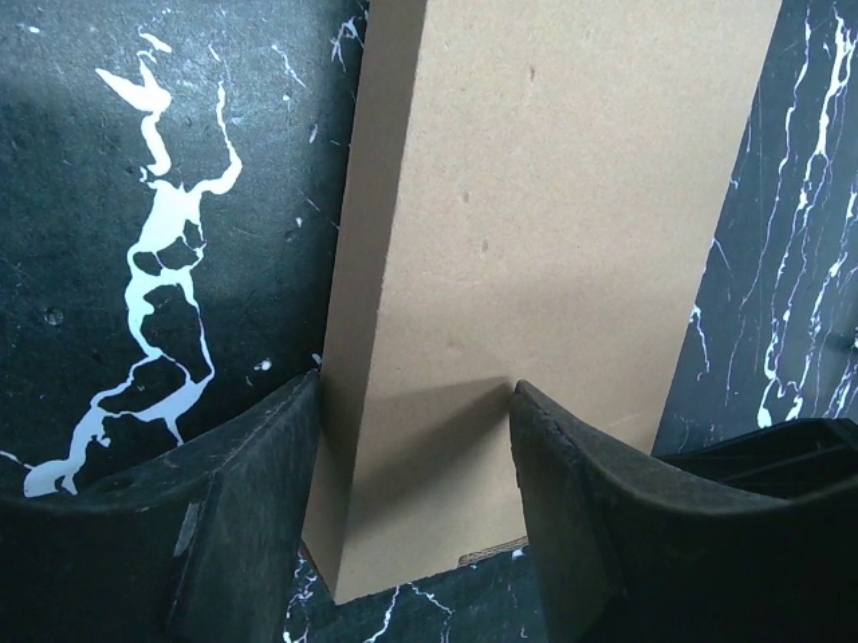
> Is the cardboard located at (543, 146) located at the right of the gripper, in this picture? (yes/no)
Yes
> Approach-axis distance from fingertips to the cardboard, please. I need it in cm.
3.8
